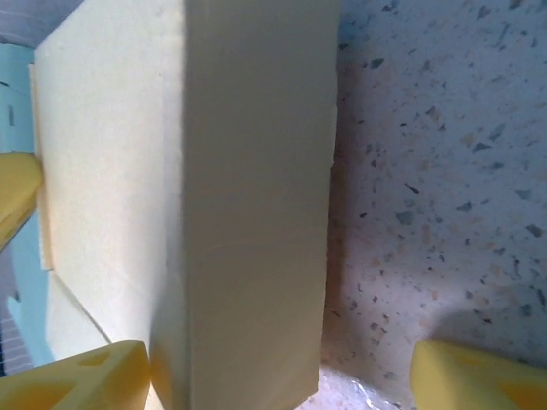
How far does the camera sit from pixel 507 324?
0.08 metres

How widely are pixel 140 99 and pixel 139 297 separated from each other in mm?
45

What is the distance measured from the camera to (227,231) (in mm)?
76

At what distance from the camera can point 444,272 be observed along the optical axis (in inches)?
3.52

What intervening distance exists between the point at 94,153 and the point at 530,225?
0.367 ft

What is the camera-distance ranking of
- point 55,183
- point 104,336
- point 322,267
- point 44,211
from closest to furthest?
point 322,267
point 104,336
point 55,183
point 44,211

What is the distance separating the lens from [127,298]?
9.9 cm

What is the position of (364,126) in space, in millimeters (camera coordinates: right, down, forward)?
(24, -20, 101)

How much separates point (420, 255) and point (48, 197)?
6.59 inches

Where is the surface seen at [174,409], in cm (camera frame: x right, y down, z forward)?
(-2.1, 4.3, 8.0)

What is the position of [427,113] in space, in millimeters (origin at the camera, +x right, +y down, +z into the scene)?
(35, -21, 89)

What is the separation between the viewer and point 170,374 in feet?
0.26

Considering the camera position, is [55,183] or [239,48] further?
[55,183]

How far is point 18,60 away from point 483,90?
1.281 feet

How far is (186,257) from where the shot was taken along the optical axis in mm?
71

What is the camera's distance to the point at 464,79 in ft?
0.27

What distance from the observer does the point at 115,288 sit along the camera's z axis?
4.18 inches

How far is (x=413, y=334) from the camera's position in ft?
0.31

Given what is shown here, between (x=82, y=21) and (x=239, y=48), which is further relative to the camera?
(x=82, y=21)

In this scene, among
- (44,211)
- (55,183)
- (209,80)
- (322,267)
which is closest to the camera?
(209,80)

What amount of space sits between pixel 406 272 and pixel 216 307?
0.05m

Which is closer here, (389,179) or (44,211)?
(389,179)

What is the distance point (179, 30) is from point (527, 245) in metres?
0.08
